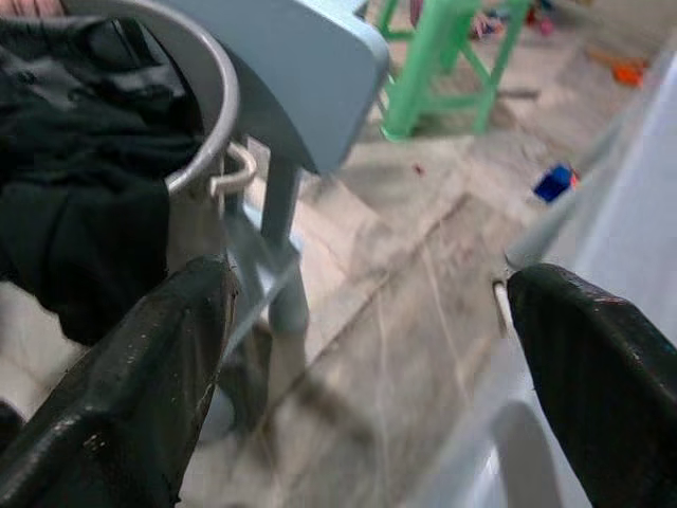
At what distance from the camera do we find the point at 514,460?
0.345 ft

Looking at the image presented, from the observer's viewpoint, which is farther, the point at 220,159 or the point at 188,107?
the point at 188,107

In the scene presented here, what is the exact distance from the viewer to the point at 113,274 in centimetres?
32.1

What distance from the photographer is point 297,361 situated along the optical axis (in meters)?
0.900

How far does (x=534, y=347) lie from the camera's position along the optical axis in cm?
9.2

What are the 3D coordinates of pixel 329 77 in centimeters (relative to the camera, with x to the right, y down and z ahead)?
(-1.0, -18.1, 44.4)

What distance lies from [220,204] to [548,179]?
1033 millimetres

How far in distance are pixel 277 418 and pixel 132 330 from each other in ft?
2.767

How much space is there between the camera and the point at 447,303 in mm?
1009

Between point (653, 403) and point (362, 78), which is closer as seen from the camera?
point (653, 403)

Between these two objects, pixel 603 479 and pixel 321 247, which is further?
pixel 321 247

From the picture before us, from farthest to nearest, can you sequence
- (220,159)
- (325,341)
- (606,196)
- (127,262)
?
(325,341), (220,159), (127,262), (606,196)

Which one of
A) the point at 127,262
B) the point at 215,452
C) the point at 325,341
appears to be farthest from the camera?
the point at 325,341

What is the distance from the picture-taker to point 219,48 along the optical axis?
17.65 inches

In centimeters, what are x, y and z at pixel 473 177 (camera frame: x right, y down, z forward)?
(38.7, -21.1, 122.0)

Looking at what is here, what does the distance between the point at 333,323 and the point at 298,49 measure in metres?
0.631

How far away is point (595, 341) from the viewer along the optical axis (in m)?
0.071

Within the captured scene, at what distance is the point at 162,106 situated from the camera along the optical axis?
0.500 metres

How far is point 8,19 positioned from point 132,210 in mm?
305

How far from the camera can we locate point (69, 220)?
30.1 cm

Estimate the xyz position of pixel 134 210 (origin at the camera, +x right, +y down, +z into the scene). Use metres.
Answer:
(-0.154, -0.031, 0.320)

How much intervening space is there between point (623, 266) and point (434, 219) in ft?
3.167

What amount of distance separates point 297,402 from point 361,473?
0.591 ft
